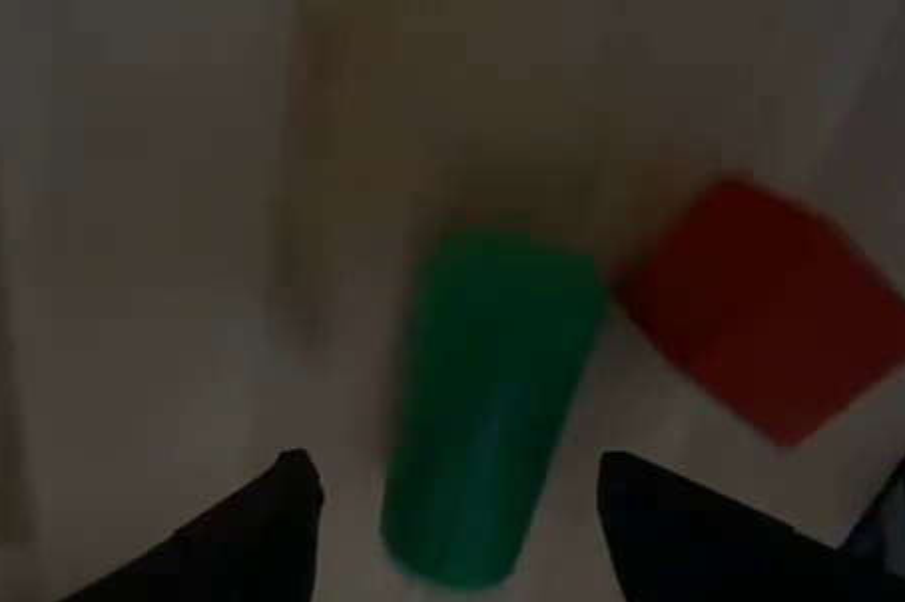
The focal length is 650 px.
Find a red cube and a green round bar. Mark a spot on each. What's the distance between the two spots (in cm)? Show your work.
Red cube: at (772, 305), depth ~ 10.2 cm
Green round bar: at (487, 407), depth ~ 10.3 cm
Difference across the image ~ 4.8 cm
Depth difference = 10.3 - 10.2 = 0.1 cm
Total distance = sqrt(difference across the image**2 + depth difference**2) = sqrt(4.8**2 + 0.1**2) = 4.8 cm
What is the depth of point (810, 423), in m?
0.11
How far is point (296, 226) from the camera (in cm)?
11.7
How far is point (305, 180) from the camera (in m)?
0.11
